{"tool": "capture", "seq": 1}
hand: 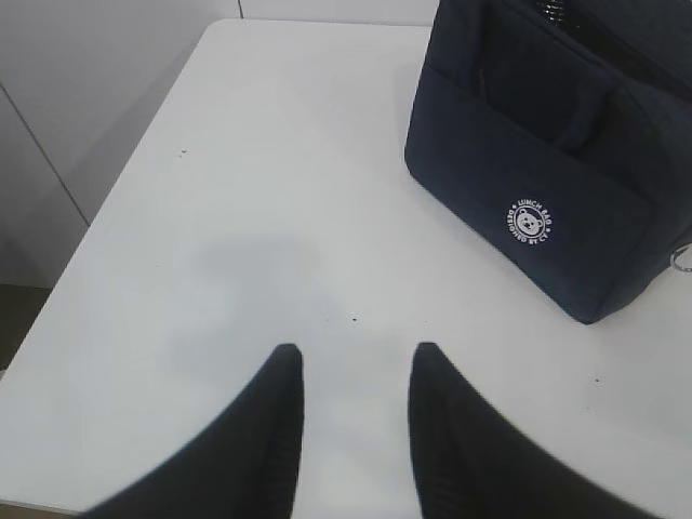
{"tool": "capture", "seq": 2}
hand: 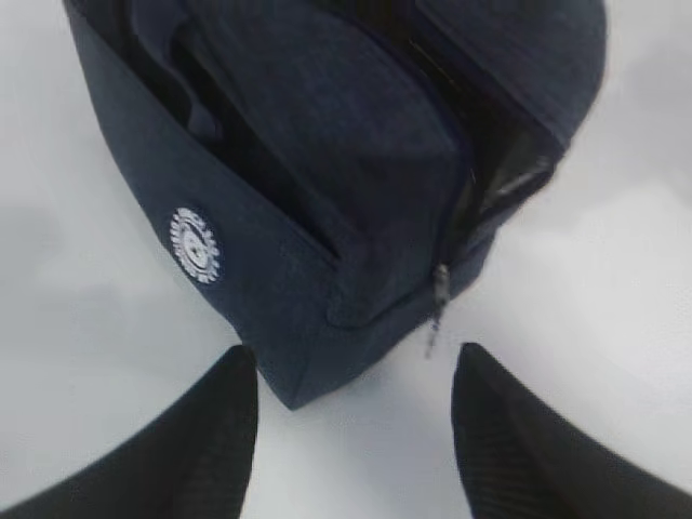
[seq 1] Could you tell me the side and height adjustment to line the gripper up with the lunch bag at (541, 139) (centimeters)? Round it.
12 cm to the right and 1 cm up.
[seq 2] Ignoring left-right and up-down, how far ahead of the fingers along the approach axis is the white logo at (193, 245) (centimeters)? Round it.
Looks like 11 cm.
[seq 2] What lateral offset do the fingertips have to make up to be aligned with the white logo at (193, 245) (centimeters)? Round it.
7 cm to the left, approximately.
